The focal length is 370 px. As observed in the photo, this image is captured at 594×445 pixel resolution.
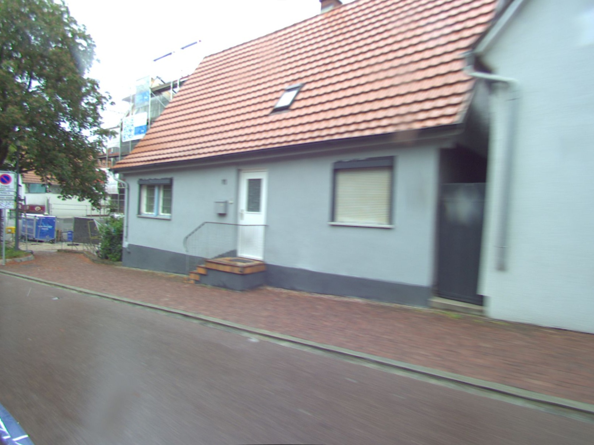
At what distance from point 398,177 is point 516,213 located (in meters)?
1.80

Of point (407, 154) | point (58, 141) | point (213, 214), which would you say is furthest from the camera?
point (58, 141)

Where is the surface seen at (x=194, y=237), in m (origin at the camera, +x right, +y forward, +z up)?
(-2.70, 9.65, -0.38)

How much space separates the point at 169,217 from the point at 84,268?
4.89m

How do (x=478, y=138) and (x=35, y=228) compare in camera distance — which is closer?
(x=478, y=138)

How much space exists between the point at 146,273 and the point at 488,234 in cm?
892

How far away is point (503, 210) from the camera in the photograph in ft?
17.1

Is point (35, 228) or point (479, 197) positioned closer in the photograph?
point (479, 197)

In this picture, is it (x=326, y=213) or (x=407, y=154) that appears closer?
(x=407, y=154)

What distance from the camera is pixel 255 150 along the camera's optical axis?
8.00m

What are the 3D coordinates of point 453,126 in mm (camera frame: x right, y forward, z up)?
(2269, 5449, 1359)

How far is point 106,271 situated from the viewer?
11.6 m

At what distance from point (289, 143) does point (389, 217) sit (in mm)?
2553

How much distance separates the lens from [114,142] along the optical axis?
28090 mm

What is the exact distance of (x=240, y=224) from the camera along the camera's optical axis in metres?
8.83

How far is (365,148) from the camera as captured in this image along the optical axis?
659 centimetres

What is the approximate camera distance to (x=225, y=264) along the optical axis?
28.6 feet

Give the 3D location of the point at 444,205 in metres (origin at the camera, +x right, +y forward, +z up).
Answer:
(2.32, 5.92, 0.26)

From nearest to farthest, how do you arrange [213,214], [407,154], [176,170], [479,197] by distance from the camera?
[479,197], [407,154], [213,214], [176,170]

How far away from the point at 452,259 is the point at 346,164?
7.90ft

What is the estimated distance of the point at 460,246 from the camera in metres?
5.75

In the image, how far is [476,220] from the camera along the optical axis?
5.58 metres

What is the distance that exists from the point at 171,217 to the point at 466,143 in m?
7.67
